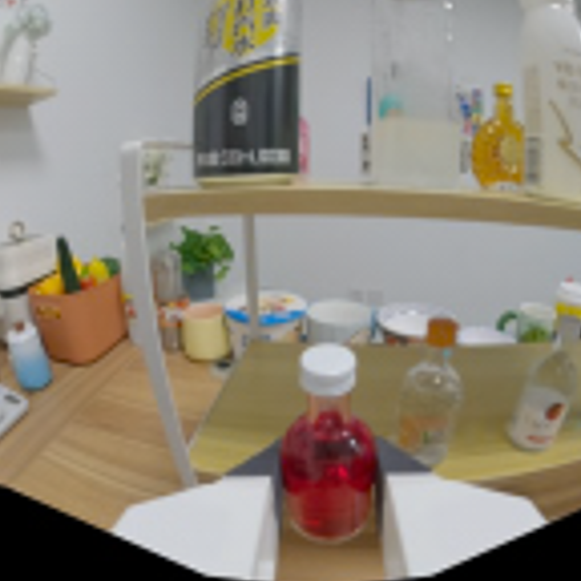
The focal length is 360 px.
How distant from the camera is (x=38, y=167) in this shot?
78.8cm

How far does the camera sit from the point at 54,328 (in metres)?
0.569

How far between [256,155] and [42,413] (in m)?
0.565

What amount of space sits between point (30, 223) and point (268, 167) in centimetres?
99.6

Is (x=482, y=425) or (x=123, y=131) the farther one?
(x=123, y=131)

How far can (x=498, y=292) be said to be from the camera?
1916 millimetres

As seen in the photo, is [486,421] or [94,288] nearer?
[486,421]

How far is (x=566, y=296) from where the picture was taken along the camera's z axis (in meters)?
0.549

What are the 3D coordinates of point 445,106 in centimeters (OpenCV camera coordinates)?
(7.1, -8.6, 13.7)

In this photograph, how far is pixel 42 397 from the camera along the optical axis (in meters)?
0.486

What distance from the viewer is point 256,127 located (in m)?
0.144

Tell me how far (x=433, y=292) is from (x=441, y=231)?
36.9cm

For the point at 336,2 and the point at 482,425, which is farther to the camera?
the point at 336,2

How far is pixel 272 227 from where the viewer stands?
2.025 m

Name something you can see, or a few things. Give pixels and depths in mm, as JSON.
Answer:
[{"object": "red bottle", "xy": [328, 470], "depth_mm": 99}]

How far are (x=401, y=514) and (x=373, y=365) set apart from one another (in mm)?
262

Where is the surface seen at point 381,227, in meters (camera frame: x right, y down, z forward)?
(0.509, -0.352, 1.922)

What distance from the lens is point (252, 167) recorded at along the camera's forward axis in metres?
0.151
